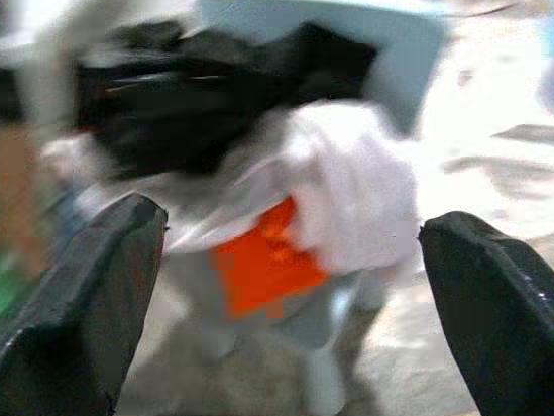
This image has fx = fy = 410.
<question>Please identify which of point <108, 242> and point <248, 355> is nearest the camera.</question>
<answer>point <108, 242></answer>
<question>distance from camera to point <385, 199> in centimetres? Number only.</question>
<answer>39.0</answer>
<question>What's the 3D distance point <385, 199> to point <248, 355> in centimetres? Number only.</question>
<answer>66.5</answer>
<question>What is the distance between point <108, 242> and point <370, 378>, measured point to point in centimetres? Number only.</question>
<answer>90.4</answer>
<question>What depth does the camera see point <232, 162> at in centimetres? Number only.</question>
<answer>36.5</answer>
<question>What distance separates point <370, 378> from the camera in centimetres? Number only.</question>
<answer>86.7</answer>
